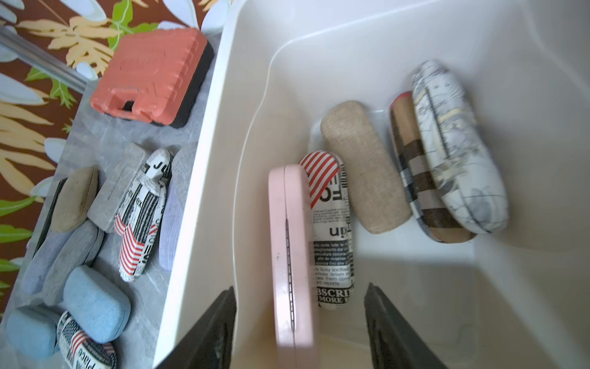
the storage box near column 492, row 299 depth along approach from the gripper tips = 0.058 meters
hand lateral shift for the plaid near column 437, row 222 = Right 0.128 meters
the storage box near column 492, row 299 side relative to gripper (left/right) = Right
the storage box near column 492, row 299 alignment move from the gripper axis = Right 0.172 meters, down 0.076 meters
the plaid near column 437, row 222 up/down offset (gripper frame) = Down 0.024 meters
